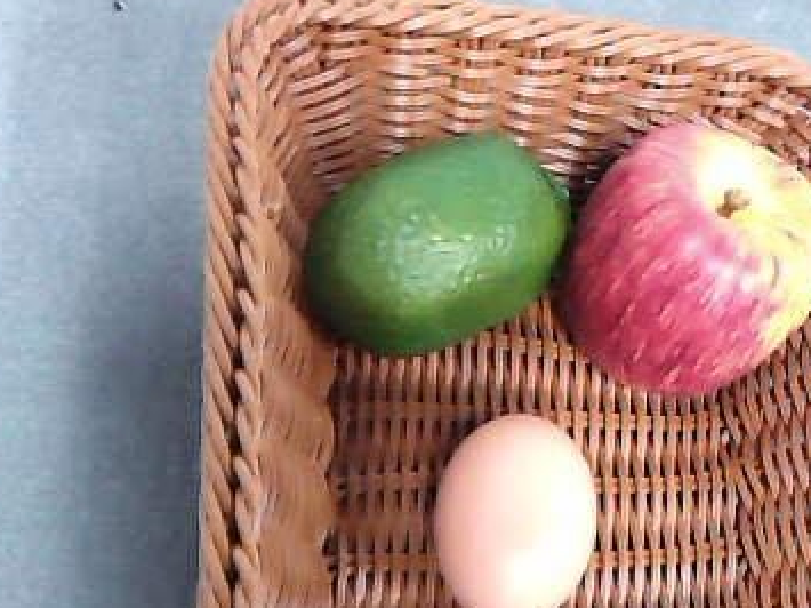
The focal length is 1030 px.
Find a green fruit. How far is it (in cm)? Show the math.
Location: (437, 245)
Endpoints: (311, 301), (560, 187)
Apparent span = √((560 − 311)² + (301 − 187)²) = 274 px
Real span ≈ 7.7 cm
Distance from the camera = focal length × real span / apparent span = 1030 × 7.7 / 274 = 28.9 cm
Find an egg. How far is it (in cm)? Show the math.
Location: (515, 524)
Endpoints: (435, 521), (595, 521)
Apparent span = 595 − 435 = 160 px
Real span ≈ 4.3 cm
Distance from the camera = focal length × real span / apparent span = 1030 × 4.3 / 160 = 27.7 cm
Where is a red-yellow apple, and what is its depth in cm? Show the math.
Location: (702, 243)
Endpoints: (624, 380), (763, 149)
Apparent span = √((763 − 624)² + (380 − 149)²) = 270 px
Real span ≈ 7.6 cm
Distance from the camera = focal length × real span / apparent span = 1030 × 7.6 / 270 = 29.0 cm
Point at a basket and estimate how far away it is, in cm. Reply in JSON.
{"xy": [777, 536], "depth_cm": 31.6}
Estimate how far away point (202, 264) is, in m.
0.323
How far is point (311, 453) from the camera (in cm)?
28.1
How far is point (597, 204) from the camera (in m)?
0.291
